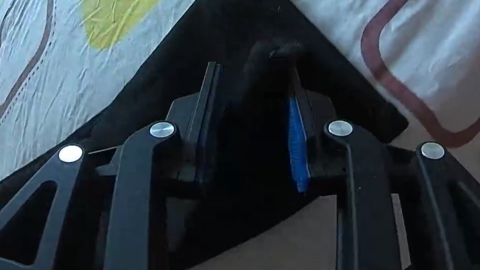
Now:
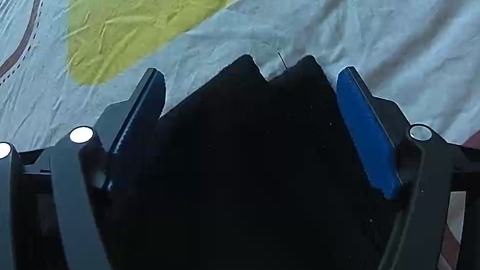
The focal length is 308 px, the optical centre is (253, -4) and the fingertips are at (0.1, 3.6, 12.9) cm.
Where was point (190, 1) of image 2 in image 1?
out of view
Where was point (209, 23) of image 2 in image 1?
out of view
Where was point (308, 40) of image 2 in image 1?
out of view
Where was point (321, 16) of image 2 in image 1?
out of view
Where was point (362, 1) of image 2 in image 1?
out of view
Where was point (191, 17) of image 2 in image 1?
out of view
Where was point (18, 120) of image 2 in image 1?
[48, 103]
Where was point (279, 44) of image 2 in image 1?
out of view
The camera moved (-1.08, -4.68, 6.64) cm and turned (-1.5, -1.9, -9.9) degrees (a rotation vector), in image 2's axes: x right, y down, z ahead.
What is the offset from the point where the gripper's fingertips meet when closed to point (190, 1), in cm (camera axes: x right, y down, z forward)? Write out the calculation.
Match in image 1: out of view, so can't triangulate
Estimated depth: about 19.4 cm
Right of the camera = (x - centre x) * depth / focal length = (190 - 253) * 19.4 / 308 = -4.0 cm
Down from the camera = (y - centre y) * depth / focal length = (1 - (-4)) * 19.4 / 308 = 0.3 cm
Offset = (right, down, depth) - fingertips = (-4.0, 0.3, 19.4) - (0.1, 3.6, 12.9) = (-4.1, -3.3, 6.5) cm
Between the fingers? no
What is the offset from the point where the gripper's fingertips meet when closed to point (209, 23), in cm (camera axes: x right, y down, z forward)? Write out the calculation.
Match in image 1: out of view, so can't triangulate
Estimated depth: about 17.9 cm
Right of the camera = (x - centre x) * depth / focal length = (209 - 253) * 17.9 / 308 = -2.6 cm
Down from the camera = (y - centre y) * depth / focal length = (23 - (-4)) * 17.9 / 308 = 1.6 cm
Offset = (right, down, depth) - fingertips = (-2.6, 1.6, 17.9) - (0.1, 3.6, 12.9) = (-2.7, -2.0, 5.0) cm
Between the fingers? no
